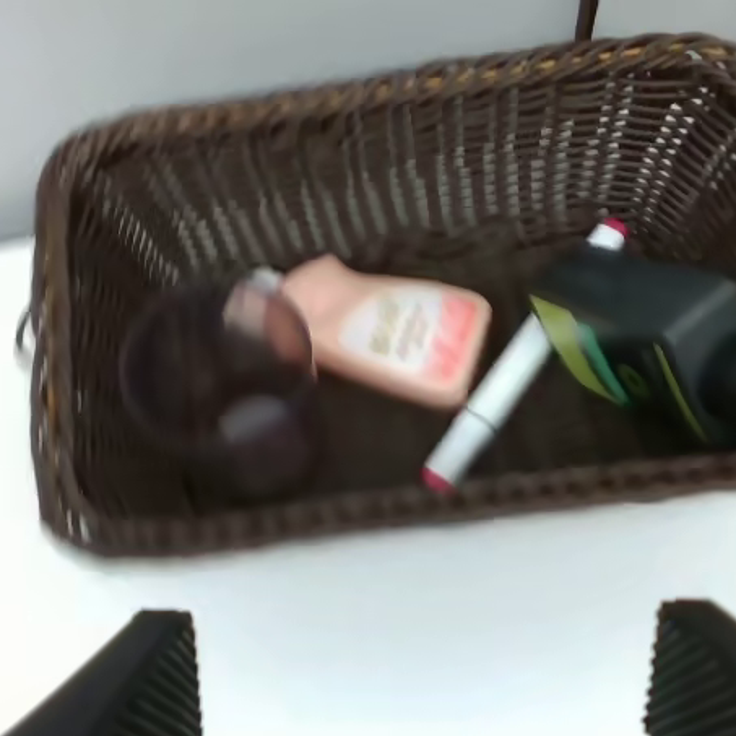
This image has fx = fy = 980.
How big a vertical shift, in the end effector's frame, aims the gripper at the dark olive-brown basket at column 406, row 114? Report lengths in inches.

up by 0.9 inches

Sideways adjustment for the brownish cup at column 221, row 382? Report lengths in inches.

left by 3.3 inches

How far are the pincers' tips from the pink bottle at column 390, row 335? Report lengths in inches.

around 12.2 inches

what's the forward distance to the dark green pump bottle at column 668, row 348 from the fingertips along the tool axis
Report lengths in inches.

around 8.5 inches

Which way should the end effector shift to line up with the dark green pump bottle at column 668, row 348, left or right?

right

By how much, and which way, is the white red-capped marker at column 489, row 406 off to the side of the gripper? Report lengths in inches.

right by 1.5 inches

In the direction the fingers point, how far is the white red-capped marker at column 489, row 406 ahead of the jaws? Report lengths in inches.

around 11.5 inches

